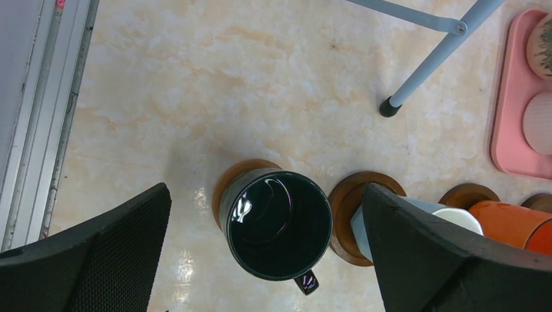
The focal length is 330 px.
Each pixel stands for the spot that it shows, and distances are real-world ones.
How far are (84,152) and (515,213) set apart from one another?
44.4 centimetres

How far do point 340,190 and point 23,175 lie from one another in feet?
1.039

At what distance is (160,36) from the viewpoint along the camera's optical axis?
315mm

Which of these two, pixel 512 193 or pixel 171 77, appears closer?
pixel 171 77

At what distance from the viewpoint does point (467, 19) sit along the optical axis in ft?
0.778

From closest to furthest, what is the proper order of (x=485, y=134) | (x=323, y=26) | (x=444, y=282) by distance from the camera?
(x=444, y=282), (x=323, y=26), (x=485, y=134)

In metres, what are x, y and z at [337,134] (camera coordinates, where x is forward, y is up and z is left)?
(0.377, 0.025, -0.068)

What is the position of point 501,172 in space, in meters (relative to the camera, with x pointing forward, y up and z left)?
(0.454, -0.022, -0.303)

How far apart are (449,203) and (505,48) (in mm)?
222

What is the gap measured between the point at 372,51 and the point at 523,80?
0.758ft

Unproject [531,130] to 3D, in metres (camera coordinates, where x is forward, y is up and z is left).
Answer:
(0.445, 0.034, -0.337)

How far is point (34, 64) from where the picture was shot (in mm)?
296

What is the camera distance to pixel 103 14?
0.301 m

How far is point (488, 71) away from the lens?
0.437 meters

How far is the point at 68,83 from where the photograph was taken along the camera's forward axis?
30.1cm

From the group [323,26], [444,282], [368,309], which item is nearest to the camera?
[444,282]

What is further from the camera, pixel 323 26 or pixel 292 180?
pixel 323 26

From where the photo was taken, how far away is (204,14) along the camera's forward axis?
326 mm

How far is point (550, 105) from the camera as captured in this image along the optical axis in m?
0.425

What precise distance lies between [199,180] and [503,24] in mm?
440

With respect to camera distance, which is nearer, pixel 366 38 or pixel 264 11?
pixel 264 11

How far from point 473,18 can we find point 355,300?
317mm

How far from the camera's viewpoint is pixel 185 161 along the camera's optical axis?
0.330 metres
